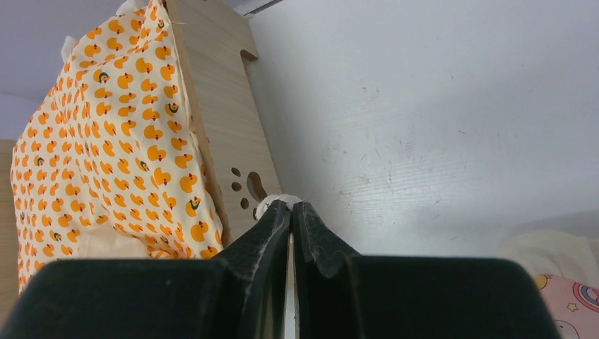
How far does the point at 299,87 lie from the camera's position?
1.377ft

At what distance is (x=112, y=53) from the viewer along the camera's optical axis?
34.5 cm

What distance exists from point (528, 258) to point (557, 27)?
0.21 metres

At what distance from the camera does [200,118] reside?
0.965ft

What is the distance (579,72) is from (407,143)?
15.7 cm

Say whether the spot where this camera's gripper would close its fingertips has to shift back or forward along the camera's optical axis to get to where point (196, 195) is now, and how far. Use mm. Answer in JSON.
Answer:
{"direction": "forward", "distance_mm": 116}

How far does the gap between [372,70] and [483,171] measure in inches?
6.57

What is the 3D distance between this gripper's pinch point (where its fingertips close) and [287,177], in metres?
0.27

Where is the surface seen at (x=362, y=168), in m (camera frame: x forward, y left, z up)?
(0.363, -0.077, 0.001)

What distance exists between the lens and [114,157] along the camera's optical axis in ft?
1.00

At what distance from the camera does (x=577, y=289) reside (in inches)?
9.10

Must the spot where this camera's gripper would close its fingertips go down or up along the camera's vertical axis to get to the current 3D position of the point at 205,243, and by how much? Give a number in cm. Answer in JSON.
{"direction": "down", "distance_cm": 4.4}

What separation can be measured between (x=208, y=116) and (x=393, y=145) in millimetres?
203

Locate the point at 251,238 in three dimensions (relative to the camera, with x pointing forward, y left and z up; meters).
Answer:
(0.094, 0.014, -0.021)

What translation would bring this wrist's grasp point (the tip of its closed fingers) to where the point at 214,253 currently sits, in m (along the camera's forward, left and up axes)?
(0.108, 0.067, -0.053)

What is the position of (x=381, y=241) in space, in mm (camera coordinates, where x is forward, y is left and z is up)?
(344, -94, -81)

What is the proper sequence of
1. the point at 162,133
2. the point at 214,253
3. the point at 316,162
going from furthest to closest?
1. the point at 316,162
2. the point at 162,133
3. the point at 214,253

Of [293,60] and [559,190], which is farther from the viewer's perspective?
[293,60]

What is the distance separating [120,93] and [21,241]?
0.29 meters

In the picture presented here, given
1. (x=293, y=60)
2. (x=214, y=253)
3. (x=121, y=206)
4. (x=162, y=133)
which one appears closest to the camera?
(x=214, y=253)

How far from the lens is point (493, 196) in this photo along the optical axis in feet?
0.96

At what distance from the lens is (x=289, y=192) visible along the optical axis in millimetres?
411

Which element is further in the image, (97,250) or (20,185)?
(20,185)

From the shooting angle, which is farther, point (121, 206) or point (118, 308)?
point (121, 206)

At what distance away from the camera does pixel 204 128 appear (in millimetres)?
290

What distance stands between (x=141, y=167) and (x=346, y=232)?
0.23 metres

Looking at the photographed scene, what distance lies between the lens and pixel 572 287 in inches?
9.20
